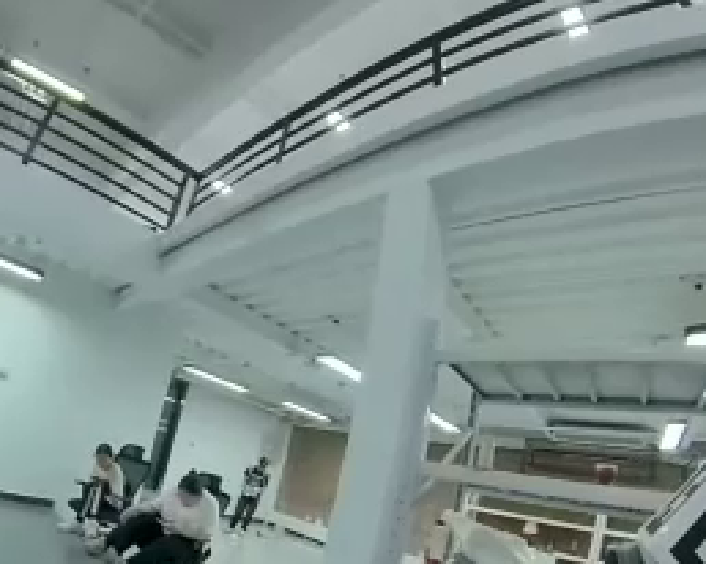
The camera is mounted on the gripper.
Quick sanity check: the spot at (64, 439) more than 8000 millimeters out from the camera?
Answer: No.
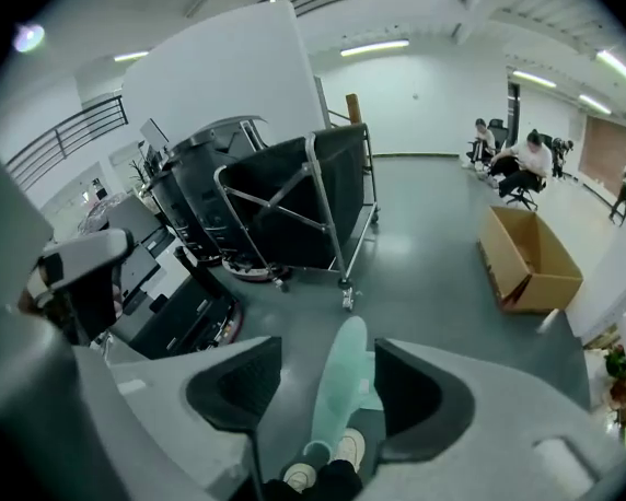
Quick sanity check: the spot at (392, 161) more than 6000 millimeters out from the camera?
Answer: No.
